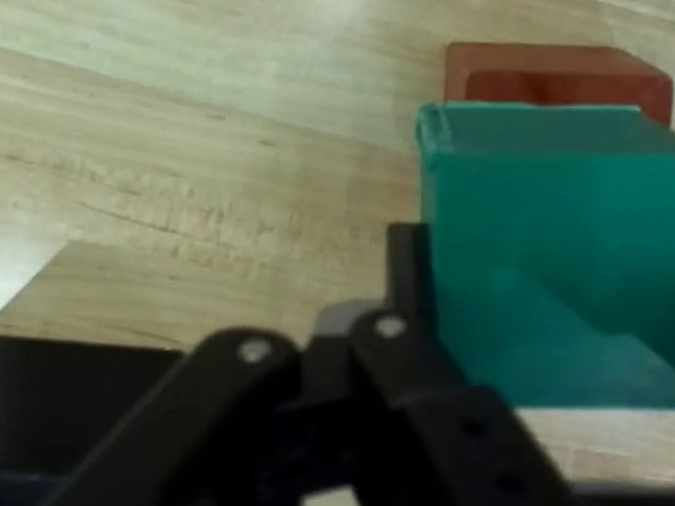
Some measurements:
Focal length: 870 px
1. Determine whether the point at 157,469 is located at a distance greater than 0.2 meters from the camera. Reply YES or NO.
NO
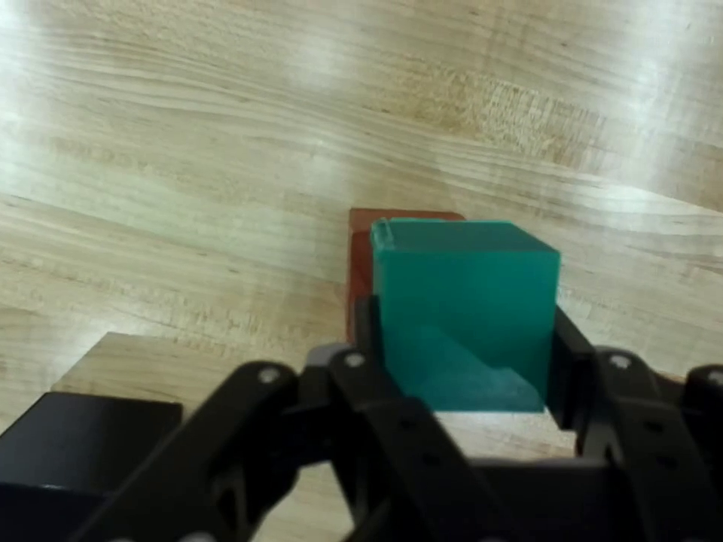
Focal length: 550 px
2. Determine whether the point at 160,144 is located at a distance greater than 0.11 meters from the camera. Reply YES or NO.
YES
